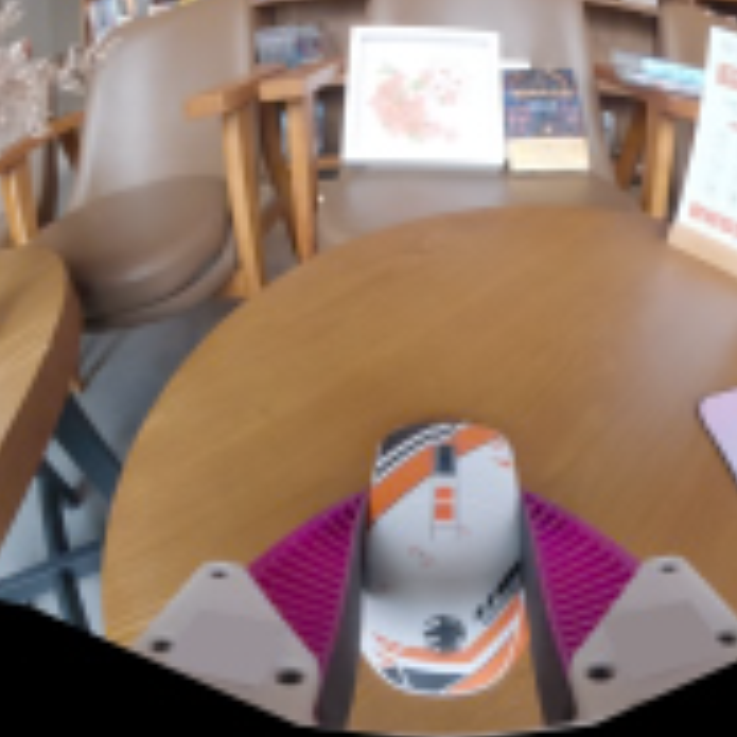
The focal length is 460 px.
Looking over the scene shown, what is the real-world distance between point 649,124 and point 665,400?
22.97 inches

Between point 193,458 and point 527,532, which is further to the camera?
point 193,458

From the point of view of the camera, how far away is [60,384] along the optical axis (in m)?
0.33

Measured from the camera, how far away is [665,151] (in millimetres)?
554

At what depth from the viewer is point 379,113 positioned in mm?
742

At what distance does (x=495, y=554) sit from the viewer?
5.21 inches

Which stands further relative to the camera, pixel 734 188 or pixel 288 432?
pixel 734 188

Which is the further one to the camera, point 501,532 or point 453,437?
point 453,437

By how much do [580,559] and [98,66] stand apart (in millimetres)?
1240

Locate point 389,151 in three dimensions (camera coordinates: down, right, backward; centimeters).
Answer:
(-38.1, 2.8, -75.6)

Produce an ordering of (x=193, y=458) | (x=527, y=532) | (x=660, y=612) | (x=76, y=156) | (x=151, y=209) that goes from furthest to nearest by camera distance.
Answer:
(x=76, y=156)
(x=151, y=209)
(x=193, y=458)
(x=527, y=532)
(x=660, y=612)

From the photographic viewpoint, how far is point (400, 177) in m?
0.72

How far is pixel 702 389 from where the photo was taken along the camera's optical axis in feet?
0.76

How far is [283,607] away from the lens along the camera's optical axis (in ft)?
0.31

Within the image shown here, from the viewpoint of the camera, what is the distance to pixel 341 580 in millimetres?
108

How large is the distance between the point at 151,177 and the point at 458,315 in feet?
2.86

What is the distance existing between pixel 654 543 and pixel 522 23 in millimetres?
926

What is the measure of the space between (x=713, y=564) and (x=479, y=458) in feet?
0.45

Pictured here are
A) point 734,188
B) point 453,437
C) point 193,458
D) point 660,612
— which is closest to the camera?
point 660,612

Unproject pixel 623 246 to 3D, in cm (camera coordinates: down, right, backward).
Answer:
(-10.5, 22.2, -35.4)

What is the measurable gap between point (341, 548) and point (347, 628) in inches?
1.19

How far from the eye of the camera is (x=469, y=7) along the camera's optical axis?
0.69 metres

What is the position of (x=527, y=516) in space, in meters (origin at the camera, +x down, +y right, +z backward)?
(0.046, 0.047, -0.131)
